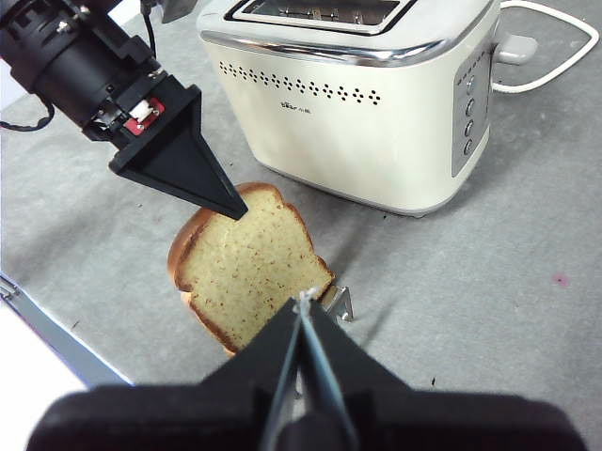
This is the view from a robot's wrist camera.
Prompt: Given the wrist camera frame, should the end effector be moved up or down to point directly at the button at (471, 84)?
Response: Up.

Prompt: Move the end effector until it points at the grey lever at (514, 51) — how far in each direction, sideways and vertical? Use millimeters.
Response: Right 155 millimeters, up 78 millimeters.

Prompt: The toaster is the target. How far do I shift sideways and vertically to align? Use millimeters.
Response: Right 39 millimeters, up 46 millimeters.

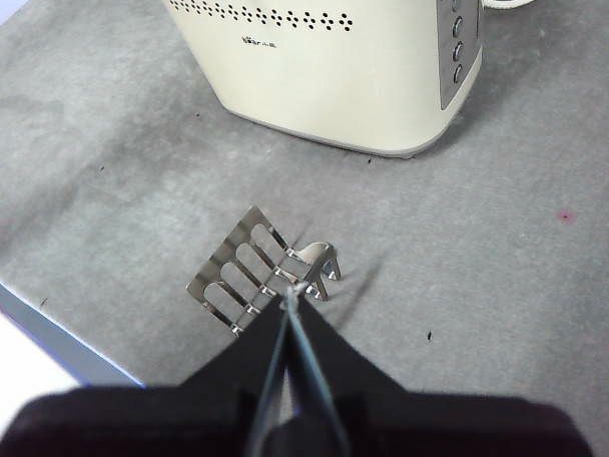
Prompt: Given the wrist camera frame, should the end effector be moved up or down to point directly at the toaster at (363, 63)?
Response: Up.

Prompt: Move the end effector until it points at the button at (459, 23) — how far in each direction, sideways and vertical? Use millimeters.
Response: Right 112 millimeters, up 82 millimeters.

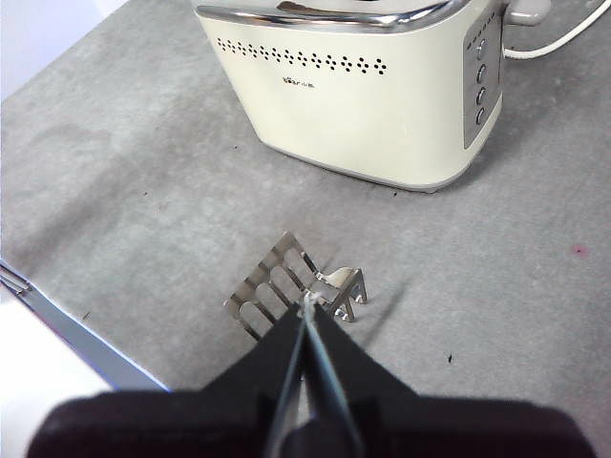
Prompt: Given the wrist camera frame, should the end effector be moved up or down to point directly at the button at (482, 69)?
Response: Up.

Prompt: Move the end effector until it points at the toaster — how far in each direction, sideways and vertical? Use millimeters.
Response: Right 50 millimeters, up 52 millimeters.

